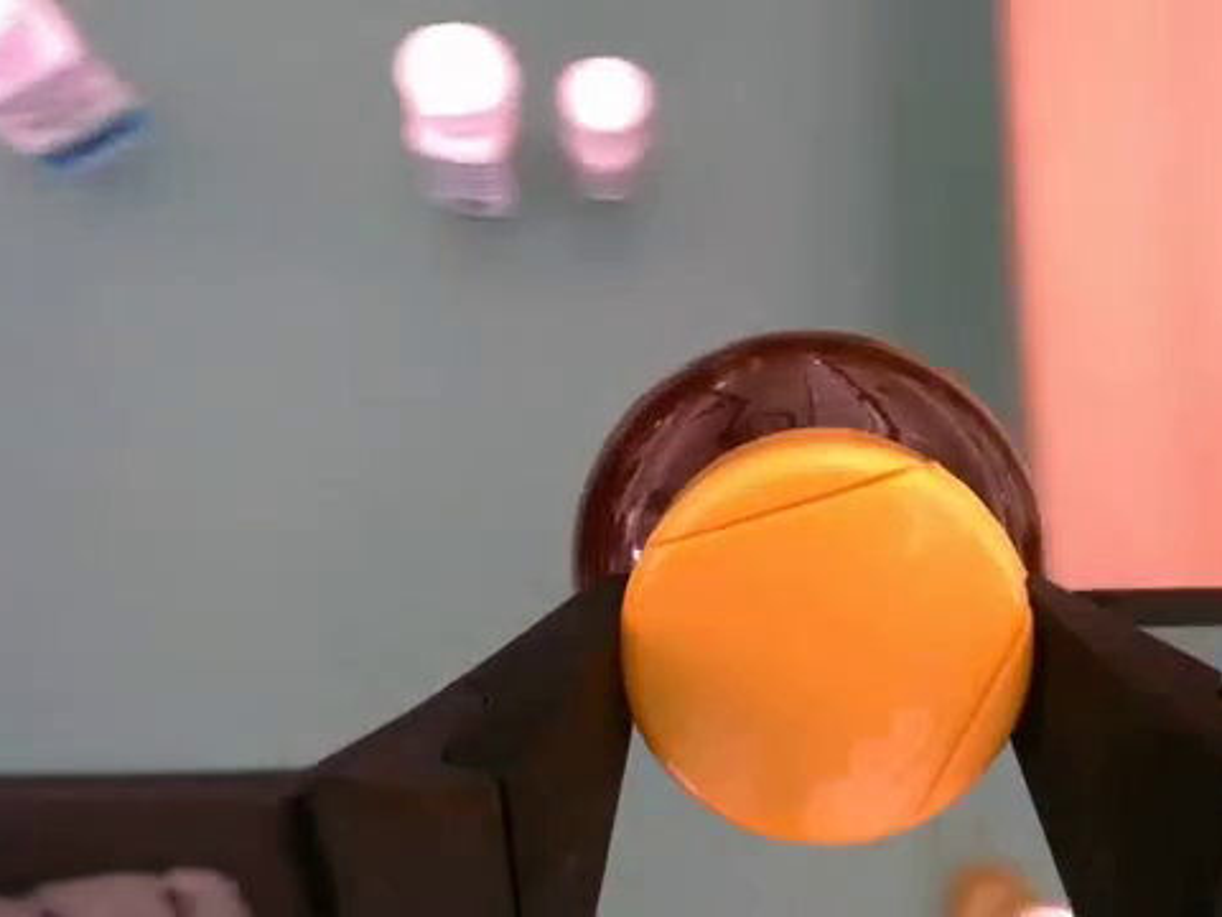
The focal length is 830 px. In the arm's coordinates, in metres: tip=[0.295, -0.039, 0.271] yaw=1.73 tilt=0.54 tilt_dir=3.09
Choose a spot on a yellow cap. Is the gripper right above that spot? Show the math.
Yellow cap: at (831, 610)
Where the gripper would land: (808, 603)
Error right in the picture ≈ -0.003 m
Error up in the picture ≈ -0.001 m
Picture right, in the arm's axes = (cos(yaw), sin(yaw)) = (cos(1.73), sin(1.73)) = (-0.159, 0.987)
Picture up, in the arm's axes = (-sin(yaw), cos(yaw)) = (-0.987, -0.159)
Move = error right × picture right + error up × picture up = -0.003 × (-0.159, 0.987) + (-0.001) × (-0.987, -0.159) = (0.001, -0.003) m
Goal = tip + move = (0.295, -0.039) + (0.001, -0.003) = (0.296, -0.042) m
Distance to move = √(0.001² + (-0.003)²) = 0.003 m
Lined up (within 0.02 m)? 0.003 < 0.02, so yes
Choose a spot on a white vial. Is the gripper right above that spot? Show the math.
White vial: at (456, 72)
Where the gripper would land: (808, 603)
Error right in the picture ≈ -0.097 m
Error up in the picture ≈ 0.206 m
Picture right, in the arm's axes = (cos(yaw), sin(yaw)) = (cos(1.73), sin(1.73)) = (-0.159, 0.987)
Picture up, in the arm's axes = (-sin(yaw), cos(yaw)) = (-0.987, -0.159)
Move = error right × picture right + error up × picture up = -0.097 × (-0.159, 0.987) + 0.206 × (-0.987, -0.159) = (-0.188, -0.128) m
Goal = tip + move = (0.295, -0.039) + (-0.188, -0.128) = (0.107, -0.167) m
Distance to move = √((-0.188)² + (-0.128)²) = 0.227 m
Lined up (within 0.02 m)? 0.227 ≥ 0.02, so no
